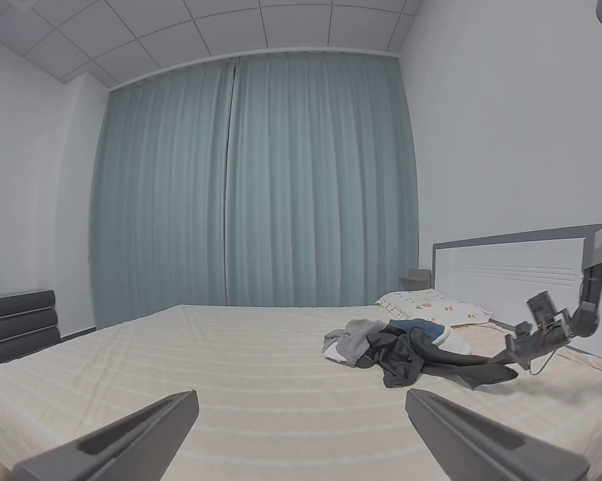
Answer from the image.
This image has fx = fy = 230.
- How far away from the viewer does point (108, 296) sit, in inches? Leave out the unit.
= 77.1
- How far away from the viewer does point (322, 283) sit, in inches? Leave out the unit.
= 75.3
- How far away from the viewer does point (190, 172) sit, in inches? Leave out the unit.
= 79.8
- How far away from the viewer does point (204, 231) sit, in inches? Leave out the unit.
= 77.4
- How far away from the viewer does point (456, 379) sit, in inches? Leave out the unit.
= 18.9
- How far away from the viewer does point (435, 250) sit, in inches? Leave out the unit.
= 63.1
